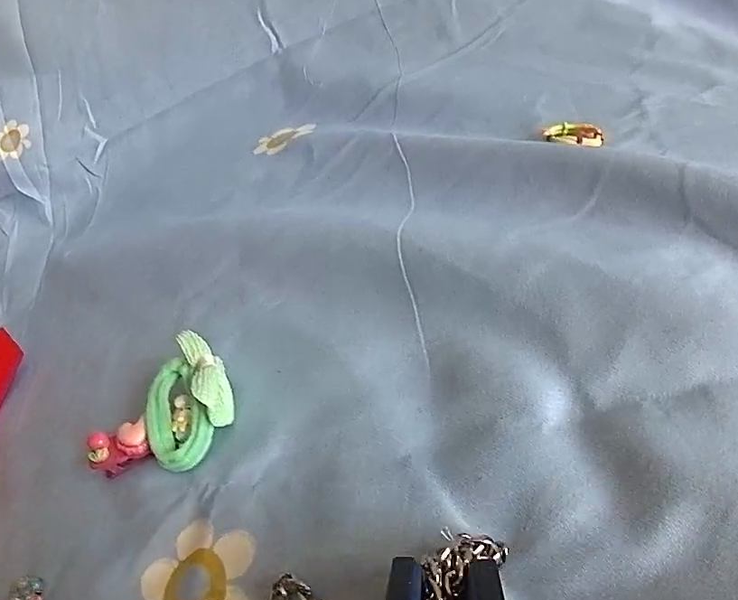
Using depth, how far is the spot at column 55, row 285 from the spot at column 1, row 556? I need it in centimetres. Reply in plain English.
Around 25.0 cm.

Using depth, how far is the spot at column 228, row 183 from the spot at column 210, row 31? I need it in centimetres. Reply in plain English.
Around 20.3 cm.

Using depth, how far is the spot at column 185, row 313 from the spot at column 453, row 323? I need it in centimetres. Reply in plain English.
Around 14.9 cm.

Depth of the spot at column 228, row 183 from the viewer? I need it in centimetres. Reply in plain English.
Maybe 36.2 cm.

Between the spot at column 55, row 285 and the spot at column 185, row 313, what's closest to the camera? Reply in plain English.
That would be the spot at column 185, row 313.

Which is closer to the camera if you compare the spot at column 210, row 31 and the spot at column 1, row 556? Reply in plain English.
The spot at column 1, row 556 is closer.

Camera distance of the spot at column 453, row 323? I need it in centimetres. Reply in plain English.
Close to 18.4 cm.

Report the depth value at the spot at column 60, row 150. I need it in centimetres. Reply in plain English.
It's roughly 48.2 cm from the lens.

